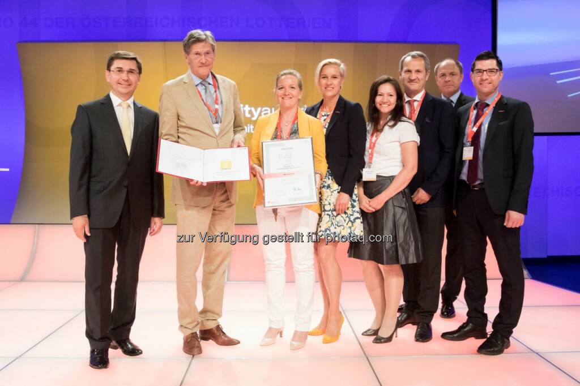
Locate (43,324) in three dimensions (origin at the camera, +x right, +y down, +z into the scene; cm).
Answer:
(-201, 107, 364)

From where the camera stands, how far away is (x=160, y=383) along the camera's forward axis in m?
2.59

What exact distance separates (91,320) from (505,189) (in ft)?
9.26

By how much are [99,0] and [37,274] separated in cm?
344

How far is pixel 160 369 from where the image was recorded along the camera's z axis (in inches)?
110

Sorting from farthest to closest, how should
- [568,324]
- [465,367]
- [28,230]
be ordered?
[28,230] > [568,324] > [465,367]

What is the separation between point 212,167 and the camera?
9.37 ft

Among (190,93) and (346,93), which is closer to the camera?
(190,93)

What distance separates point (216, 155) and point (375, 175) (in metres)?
1.09

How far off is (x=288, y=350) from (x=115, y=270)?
290 centimetres

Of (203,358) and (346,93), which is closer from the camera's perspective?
(203,358)

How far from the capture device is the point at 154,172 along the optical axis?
3.06 m

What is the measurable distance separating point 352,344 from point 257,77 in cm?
354

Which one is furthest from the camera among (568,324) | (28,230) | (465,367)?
(28,230)

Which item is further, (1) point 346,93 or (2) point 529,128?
(1) point 346,93

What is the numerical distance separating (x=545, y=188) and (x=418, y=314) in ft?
12.8

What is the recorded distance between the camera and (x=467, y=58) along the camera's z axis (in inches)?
229

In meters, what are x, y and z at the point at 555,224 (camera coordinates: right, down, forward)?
(3.68, 0.44, 6.21)

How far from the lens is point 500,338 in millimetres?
3033

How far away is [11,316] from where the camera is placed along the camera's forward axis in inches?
152

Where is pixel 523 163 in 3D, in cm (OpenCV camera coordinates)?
(154, -20, 296)

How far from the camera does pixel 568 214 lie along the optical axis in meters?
6.21

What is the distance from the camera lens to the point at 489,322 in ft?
12.1
